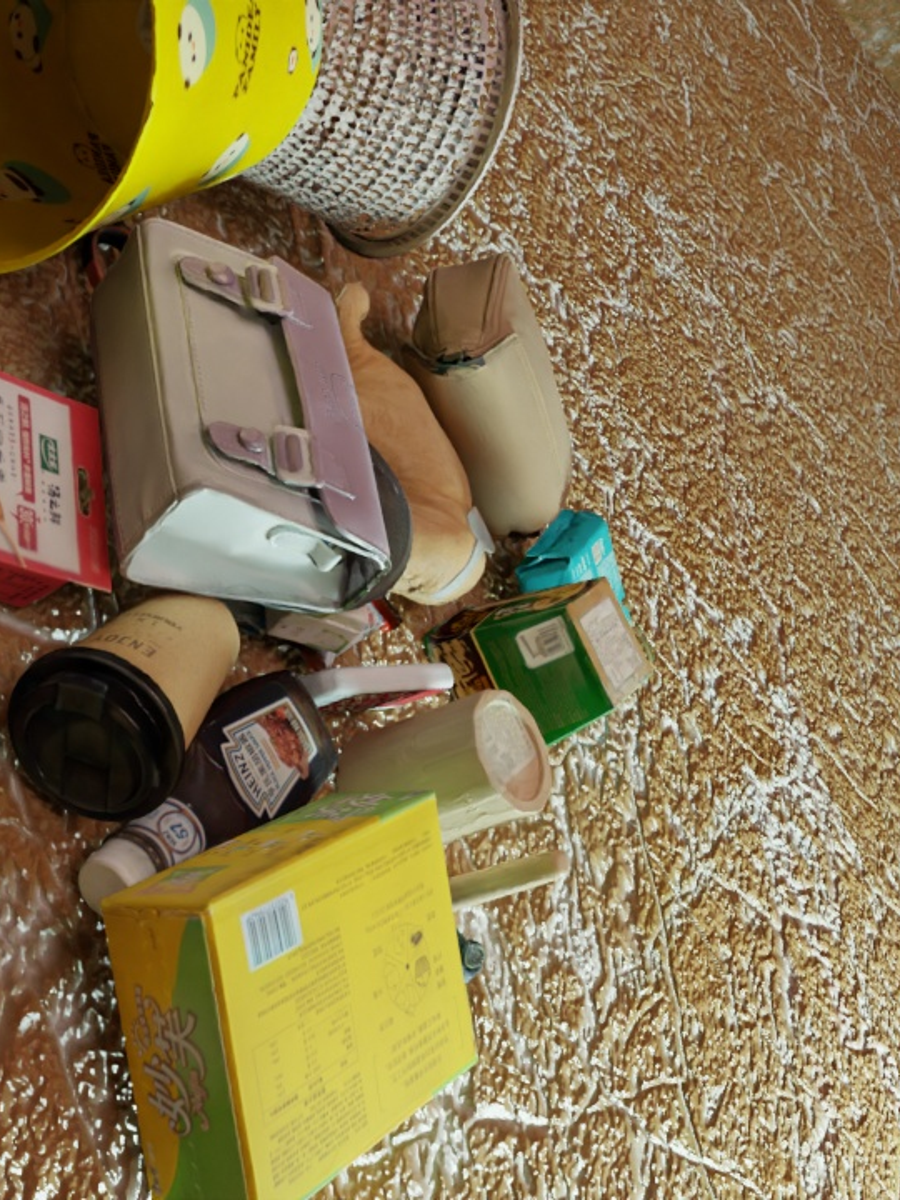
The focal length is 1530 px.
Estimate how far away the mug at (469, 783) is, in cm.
93.1
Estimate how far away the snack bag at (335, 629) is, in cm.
97.1
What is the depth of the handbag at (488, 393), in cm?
113.8
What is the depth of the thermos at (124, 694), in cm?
77.7
